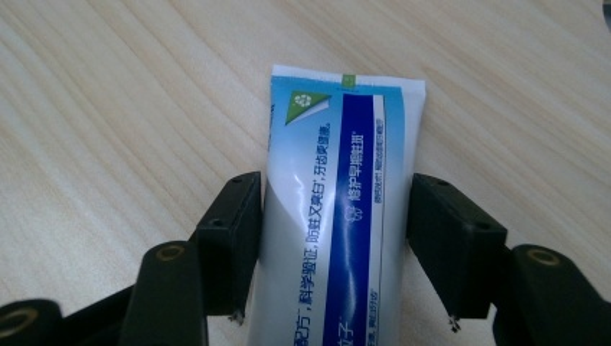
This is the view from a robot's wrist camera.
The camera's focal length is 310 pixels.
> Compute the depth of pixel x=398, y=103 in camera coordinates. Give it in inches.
4.5
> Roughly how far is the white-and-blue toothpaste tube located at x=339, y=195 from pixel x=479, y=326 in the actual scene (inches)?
2.4
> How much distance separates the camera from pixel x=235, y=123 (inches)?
4.8
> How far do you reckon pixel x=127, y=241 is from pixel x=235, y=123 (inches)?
2.3
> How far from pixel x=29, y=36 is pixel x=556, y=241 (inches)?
8.7
